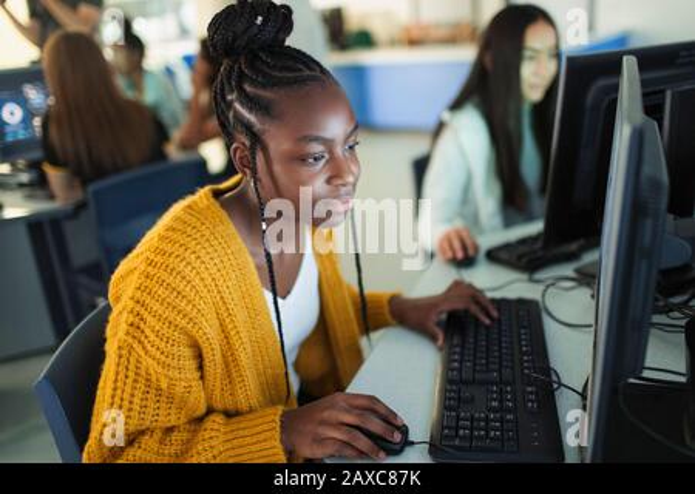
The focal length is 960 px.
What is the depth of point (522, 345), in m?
1.359
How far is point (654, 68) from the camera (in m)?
1.409
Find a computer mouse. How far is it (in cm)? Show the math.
Pixel: (388, 443)
Opposite edges: (357, 429), (406, 443)
Apparent span = sqrt((406 - 357)^2 + (443 - 429)^2) = 51 px
Real span: about 6.2 cm
Depth = focal length * real span / apparent span = 960 * 6.2 / 51 = 116.7 cm
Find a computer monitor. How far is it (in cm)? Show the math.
Pixel: (627, 255)
Opposite edges: (603, 459), (637, 60)
Apparent span = sqrt((637 - 603)^2 + (459 - 60)^2) = 400 px
Real span: about 38.1 cm
Depth = focal length * real span / apparent span = 960 * 38.1 / 400 = 91.4 cm
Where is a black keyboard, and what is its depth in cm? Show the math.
Pixel: (496, 389)
Opposite edges: (493, 460), (501, 300)
Apparent span = sqrt((501 - 493)^2 + (460 - 300)^2) = 160 px
Real span: about 20.8 cm
Depth = focal length * real span / apparent span = 960 * 20.8 / 160 = 124.8 cm
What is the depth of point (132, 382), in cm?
117.8
